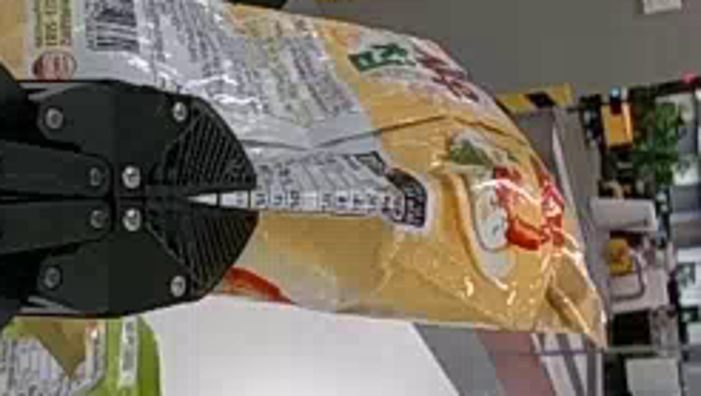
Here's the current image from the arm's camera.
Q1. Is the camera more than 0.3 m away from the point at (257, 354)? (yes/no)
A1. Yes

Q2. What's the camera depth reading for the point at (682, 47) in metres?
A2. 1.99 m

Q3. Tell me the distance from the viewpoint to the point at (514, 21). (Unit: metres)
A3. 2.14 m

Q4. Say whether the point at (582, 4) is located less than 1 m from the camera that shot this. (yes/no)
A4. No

